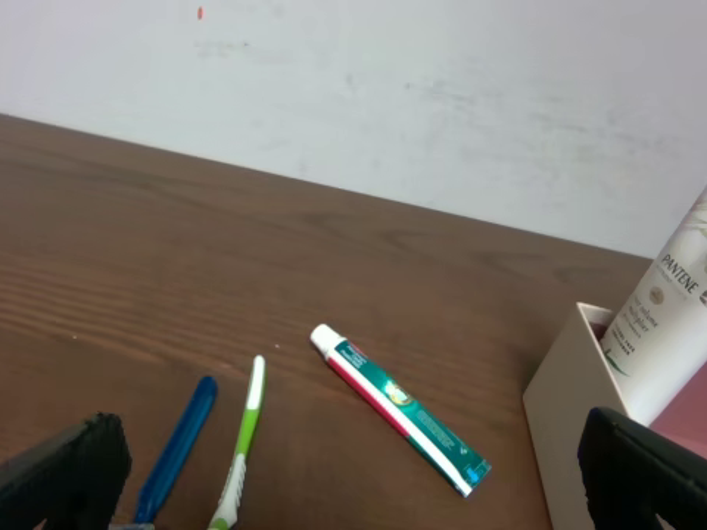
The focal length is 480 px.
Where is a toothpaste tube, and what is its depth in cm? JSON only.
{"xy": [454, 458], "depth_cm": 28.6}
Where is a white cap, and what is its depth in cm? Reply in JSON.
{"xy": [324, 337], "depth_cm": 34.2}
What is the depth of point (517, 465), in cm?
30.5
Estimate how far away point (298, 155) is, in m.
0.596
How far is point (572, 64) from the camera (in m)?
0.514
